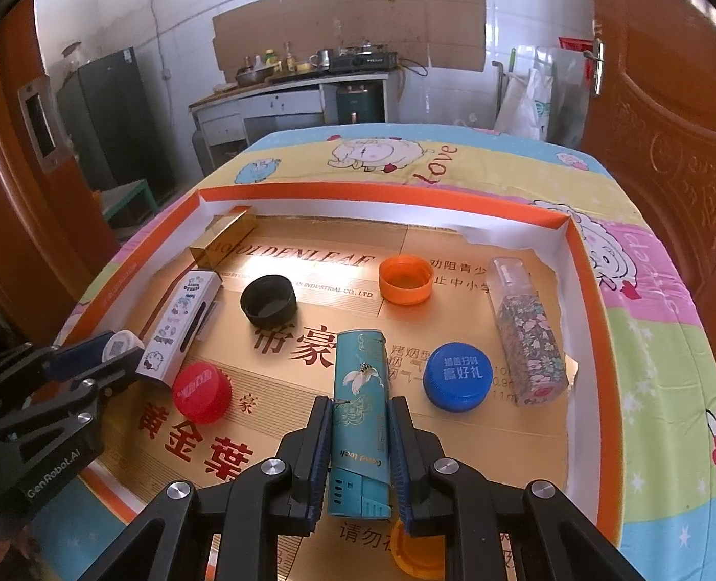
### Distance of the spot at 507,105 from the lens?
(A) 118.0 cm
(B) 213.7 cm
(A)

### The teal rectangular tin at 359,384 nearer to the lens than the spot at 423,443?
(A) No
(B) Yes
(A)

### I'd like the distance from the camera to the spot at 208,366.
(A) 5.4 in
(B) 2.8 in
(A)

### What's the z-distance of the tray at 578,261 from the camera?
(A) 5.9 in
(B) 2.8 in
(A)

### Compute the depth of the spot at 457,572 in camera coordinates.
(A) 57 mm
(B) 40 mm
(B)

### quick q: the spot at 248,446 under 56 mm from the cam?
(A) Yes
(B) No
(B)

